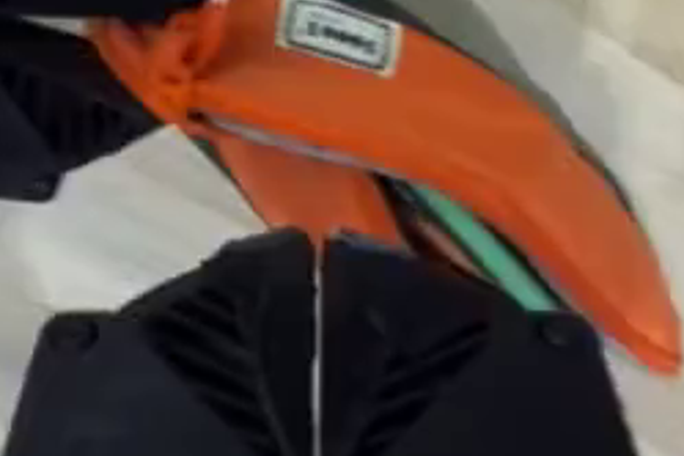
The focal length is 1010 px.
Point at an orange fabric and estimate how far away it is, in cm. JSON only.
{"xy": [435, 122], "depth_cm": 29.6}
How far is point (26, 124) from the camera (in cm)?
25.5
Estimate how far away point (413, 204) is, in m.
0.335
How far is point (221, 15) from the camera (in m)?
0.276
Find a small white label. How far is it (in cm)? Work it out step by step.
Pixel: (331, 31)
Edges: (280, 16), (397, 49)
Apparent size = sqrt((397 - 280)^2 + (49 - 16)^2) = 122 px
True size ≈ 3.7 cm
Depth = focal length * true size / apparent size = 1010 * 3.7 / 122 = 30.6 cm
